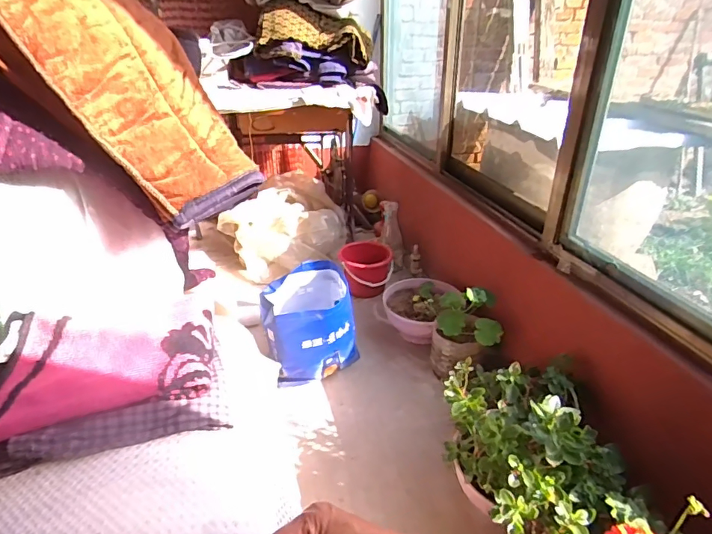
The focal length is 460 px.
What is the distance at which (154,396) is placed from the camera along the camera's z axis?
52.8 centimetres

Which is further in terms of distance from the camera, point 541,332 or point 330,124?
point 330,124

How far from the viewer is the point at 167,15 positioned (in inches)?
86.34

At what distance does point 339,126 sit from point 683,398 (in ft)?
5.649

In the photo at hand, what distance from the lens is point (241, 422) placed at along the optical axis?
4.106 ft

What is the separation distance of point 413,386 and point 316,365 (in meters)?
0.331

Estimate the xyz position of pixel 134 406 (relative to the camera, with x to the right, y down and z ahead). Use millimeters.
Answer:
(-251, 158, 524)

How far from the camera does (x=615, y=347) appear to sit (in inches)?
44.17

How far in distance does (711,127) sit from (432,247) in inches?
47.57

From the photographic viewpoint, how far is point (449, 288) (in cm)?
166.3

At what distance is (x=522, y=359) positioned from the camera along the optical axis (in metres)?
1.469

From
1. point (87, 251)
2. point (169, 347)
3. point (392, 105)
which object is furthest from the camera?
point (392, 105)

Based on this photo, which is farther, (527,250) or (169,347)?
(527,250)

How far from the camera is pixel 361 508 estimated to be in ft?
3.639

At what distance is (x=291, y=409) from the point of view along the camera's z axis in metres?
1.334

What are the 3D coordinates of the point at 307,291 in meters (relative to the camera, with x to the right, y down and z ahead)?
(-0.166, 0.083, 1.568)

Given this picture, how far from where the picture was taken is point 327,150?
7.959 feet

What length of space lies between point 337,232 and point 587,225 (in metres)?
1.128

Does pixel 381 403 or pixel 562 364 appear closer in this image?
pixel 562 364

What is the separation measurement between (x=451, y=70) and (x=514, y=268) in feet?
2.918

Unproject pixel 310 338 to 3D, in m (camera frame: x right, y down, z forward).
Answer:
(-0.129, 0.205, 1.318)

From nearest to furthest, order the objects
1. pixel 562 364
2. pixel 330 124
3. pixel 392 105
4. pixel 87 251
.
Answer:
pixel 87 251 < pixel 562 364 < pixel 330 124 < pixel 392 105

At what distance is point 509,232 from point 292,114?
3.627 ft
